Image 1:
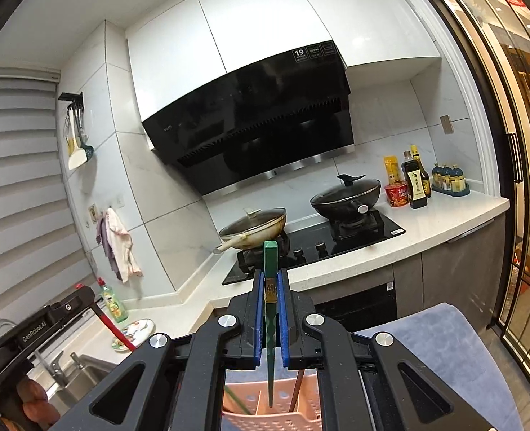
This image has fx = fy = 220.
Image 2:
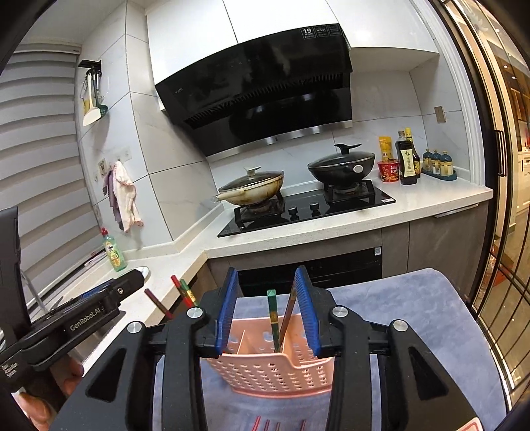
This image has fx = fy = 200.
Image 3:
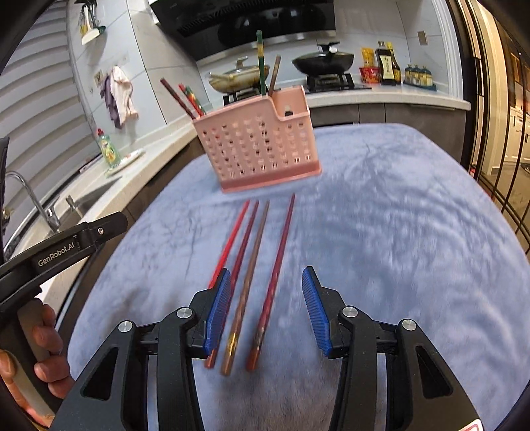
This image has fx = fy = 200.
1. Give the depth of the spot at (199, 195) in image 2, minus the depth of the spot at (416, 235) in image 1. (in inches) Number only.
16.9
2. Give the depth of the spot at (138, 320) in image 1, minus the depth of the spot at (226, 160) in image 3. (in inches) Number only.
17.4
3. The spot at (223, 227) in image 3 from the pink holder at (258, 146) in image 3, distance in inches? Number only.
5.3
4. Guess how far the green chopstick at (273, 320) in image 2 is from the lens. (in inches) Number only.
6.5
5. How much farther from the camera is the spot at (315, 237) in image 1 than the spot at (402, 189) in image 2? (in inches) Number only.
8.4
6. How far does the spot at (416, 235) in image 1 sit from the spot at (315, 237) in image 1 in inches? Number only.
18.6
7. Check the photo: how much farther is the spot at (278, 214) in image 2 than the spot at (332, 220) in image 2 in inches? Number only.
7.7
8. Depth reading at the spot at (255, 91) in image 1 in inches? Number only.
31.0
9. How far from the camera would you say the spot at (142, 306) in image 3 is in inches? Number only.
8.5
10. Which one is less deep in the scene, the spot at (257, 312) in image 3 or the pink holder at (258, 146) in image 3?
spot at (257, 312) in image 3
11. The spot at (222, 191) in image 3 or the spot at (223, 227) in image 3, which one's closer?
spot at (223, 227) in image 3
